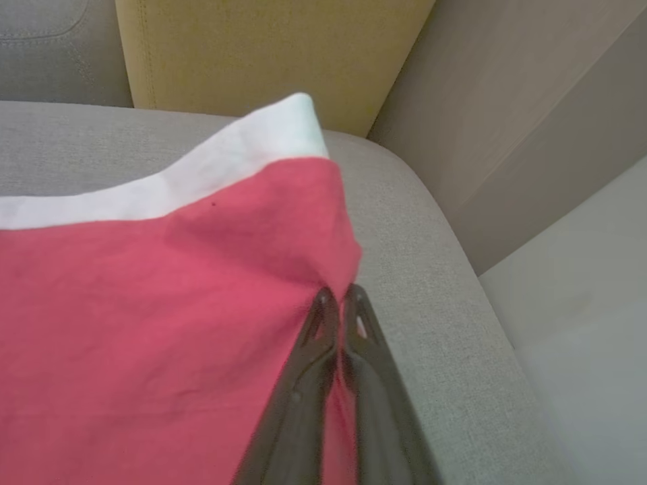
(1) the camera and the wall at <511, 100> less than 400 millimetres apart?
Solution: yes
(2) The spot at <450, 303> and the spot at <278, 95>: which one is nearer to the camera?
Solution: spot at <450, 303>
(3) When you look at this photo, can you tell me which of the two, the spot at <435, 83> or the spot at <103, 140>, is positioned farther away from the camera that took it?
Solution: spot at <435, 83>
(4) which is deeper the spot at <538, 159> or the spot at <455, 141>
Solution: spot at <455, 141>
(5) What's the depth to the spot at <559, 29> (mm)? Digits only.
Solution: 273
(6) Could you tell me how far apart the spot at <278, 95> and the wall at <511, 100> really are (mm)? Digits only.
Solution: 241
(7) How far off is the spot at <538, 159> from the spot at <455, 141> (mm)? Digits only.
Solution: 93
